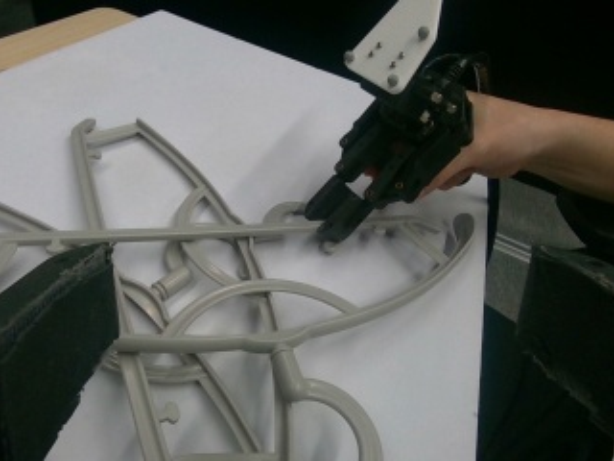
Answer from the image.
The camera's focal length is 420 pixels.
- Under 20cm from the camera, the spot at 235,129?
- no
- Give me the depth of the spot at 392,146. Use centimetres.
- around 32.3cm
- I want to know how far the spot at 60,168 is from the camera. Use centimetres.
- around 32.8cm
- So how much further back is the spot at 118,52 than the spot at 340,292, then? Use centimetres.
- around 17.5cm
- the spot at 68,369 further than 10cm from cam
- no
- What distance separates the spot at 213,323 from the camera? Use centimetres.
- around 26.4cm
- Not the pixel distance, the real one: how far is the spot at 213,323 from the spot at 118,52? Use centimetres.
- around 38.8cm
